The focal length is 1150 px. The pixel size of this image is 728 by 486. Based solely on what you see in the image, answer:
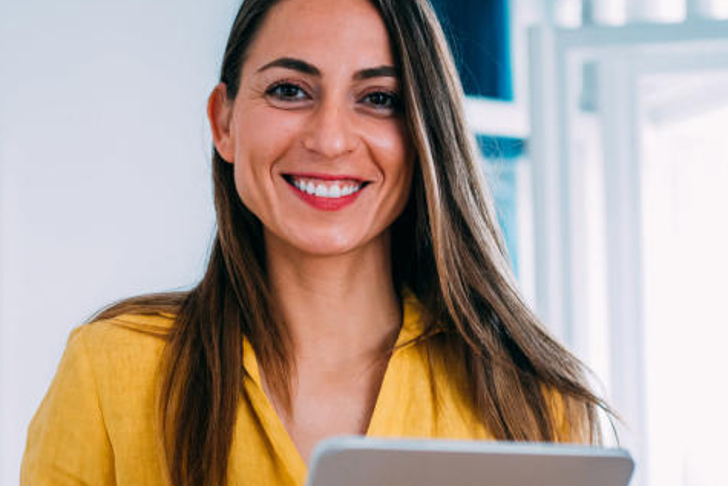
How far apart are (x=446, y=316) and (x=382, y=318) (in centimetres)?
7

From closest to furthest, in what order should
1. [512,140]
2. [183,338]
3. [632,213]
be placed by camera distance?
[183,338], [632,213], [512,140]

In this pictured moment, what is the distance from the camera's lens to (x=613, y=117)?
2696 millimetres

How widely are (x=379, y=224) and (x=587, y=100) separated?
2308 millimetres

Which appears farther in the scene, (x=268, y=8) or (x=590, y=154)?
(x=590, y=154)

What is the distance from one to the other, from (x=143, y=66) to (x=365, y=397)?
141 inches

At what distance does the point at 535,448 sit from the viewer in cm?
76

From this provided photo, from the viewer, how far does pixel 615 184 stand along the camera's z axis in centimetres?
269

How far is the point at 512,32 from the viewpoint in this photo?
167 inches

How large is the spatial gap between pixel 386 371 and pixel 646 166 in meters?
1.73

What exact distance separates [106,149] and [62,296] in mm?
599

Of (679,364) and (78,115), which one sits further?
(78,115)

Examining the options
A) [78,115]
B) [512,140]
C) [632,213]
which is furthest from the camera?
[78,115]

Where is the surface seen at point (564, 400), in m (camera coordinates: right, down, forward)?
(0.21, 0.16, 1.18)

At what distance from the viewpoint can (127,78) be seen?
453 cm

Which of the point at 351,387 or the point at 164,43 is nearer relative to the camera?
the point at 351,387

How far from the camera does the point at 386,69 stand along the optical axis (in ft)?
3.74

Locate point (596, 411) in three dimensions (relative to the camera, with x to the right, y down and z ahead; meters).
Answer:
(0.24, 0.18, 1.20)

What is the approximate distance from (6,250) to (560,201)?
2.49 meters

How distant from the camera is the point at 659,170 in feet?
9.11

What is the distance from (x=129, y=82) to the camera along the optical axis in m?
4.53

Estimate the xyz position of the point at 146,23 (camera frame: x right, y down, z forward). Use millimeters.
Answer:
(-857, -858, 4567)

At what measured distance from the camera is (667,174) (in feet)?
9.13
